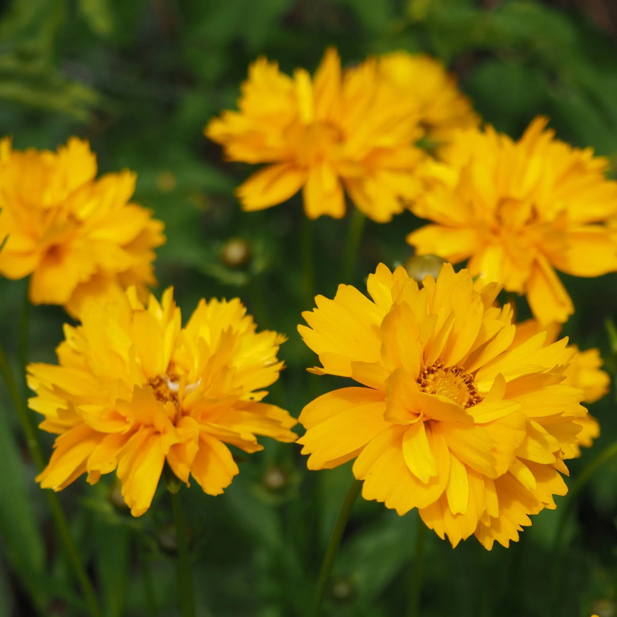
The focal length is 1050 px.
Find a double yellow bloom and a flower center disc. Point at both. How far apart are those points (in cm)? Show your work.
Double yellow bloom: pixel (443, 402), depth ≈ 16.8 cm
Flower center disc: pixel (450, 384), depth ≈ 18.4 cm
Offset in the image plane ≈ 0.4 cm
Depth offset = 18.4 - 16.8 = 1.6 cm
Straight-line distance = √(offset in the image plane² + depth offset²) = √(0.4² + 1.6²) = 1.6 cm
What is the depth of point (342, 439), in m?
0.171
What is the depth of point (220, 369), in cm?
18.2
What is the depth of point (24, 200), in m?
0.218
